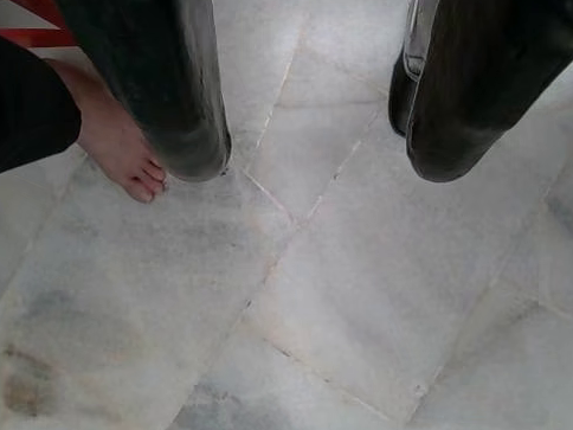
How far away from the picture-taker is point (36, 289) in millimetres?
722

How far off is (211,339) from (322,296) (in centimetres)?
17.2

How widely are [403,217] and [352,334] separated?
17.8 centimetres

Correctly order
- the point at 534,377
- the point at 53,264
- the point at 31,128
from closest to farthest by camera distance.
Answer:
the point at 31,128 → the point at 534,377 → the point at 53,264

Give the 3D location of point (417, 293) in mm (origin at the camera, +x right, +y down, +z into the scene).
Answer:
(178, 106, 639)

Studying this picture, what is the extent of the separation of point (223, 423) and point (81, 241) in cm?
33.5

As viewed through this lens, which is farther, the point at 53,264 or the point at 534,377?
the point at 53,264

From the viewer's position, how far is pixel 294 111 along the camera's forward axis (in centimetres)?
64.2

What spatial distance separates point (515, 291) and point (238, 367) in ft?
1.305

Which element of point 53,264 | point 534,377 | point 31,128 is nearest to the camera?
point 31,128

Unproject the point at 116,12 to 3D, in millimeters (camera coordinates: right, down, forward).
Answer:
(-23, -28, 65)

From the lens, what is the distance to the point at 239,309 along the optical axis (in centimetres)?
67.8

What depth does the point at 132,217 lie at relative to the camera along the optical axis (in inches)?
27.20

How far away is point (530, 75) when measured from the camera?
64mm

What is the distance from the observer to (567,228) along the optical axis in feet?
1.963

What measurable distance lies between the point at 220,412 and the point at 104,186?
0.366m

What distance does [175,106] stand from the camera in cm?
7.0

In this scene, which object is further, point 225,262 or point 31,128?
point 225,262

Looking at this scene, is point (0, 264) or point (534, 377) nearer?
point (534, 377)

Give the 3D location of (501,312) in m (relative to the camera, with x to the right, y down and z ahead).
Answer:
(0.290, 0.131, 0.626)

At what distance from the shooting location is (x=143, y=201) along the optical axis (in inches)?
26.69

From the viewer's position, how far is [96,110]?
25.16 inches

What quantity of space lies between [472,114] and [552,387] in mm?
689
